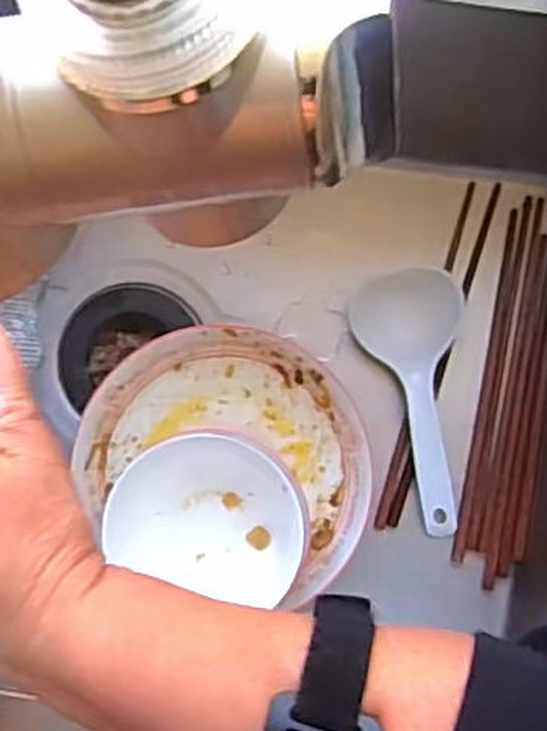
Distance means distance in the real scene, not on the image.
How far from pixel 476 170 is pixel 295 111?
46.8cm

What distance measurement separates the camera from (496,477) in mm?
591

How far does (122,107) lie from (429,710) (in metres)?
0.193

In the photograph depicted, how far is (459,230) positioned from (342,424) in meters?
0.162

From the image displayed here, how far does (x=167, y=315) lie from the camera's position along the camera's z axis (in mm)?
619

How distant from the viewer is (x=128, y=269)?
624 mm

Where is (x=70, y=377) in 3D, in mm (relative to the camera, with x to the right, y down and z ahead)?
(-148, 9, 618)

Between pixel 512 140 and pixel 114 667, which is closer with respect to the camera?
pixel 114 667

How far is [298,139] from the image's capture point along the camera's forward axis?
17.5cm

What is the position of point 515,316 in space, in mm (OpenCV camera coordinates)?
(169, -33, 603)

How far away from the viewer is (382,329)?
584 mm

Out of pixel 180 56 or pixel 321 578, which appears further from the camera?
pixel 321 578

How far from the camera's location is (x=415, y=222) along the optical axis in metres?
0.611

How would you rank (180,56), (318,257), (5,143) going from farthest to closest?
(318,257)
(5,143)
(180,56)

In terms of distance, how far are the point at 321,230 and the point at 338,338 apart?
77 millimetres

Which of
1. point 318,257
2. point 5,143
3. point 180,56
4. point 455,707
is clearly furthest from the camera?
point 318,257

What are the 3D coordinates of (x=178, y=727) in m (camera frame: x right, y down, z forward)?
(-0.030, 0.114, 0.260)

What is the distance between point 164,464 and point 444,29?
13.56 inches

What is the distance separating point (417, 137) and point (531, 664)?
439 mm

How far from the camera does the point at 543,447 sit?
23.02 inches

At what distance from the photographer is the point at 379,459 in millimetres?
598

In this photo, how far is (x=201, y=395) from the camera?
0.589 m

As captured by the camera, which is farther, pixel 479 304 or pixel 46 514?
pixel 479 304
